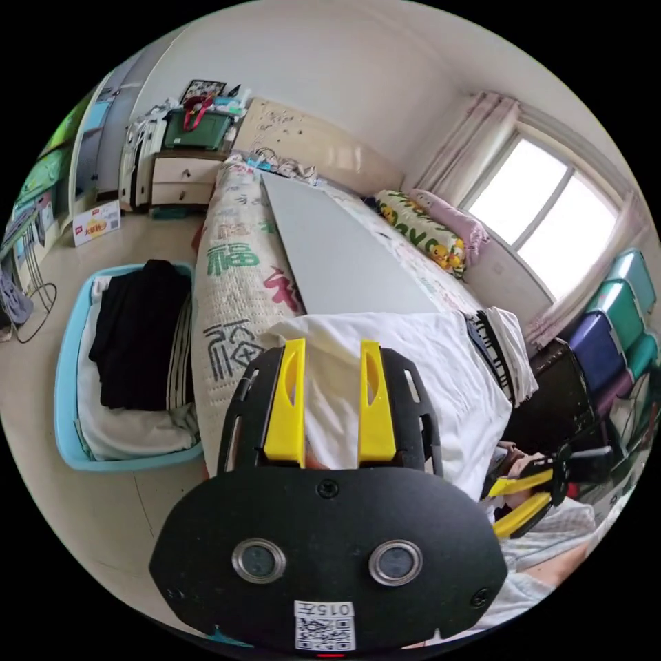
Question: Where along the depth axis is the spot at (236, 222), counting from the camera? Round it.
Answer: 54 cm from the camera.

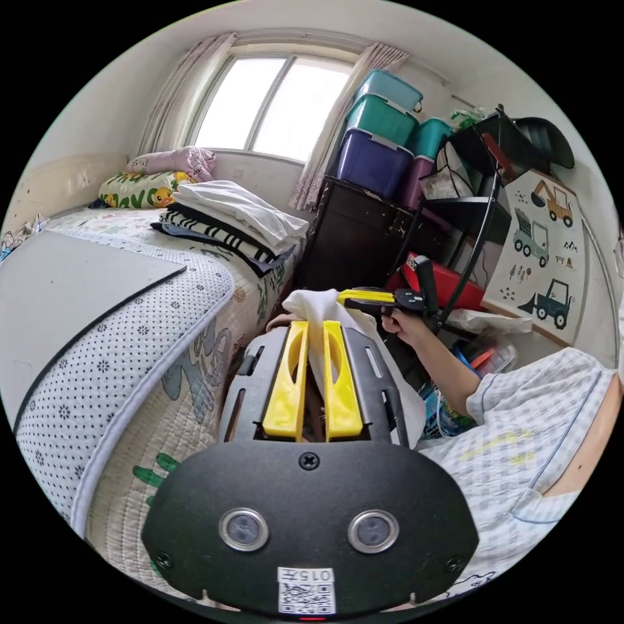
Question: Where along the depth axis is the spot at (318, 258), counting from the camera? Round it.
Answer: 137 cm from the camera.

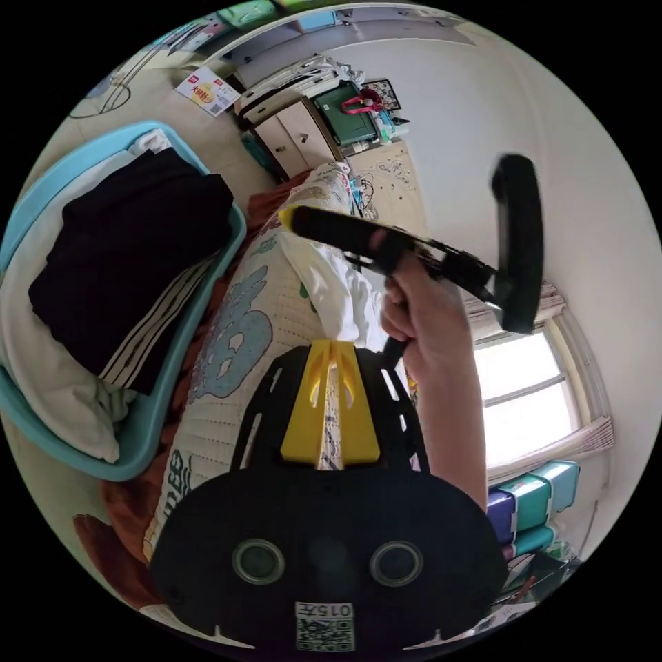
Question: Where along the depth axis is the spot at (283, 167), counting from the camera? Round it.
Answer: 135 cm from the camera.

